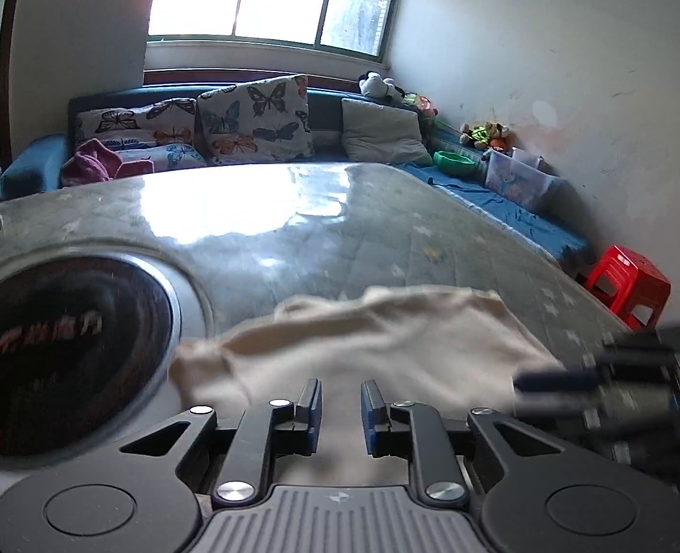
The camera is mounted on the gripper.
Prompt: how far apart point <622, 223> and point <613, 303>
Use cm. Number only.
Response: 72.1

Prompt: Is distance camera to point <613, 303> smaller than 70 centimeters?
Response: no

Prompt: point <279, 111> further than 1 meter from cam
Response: yes

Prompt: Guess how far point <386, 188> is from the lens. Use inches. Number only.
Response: 23.5

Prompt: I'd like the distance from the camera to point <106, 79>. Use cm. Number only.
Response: 136.1

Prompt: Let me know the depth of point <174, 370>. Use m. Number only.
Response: 0.180

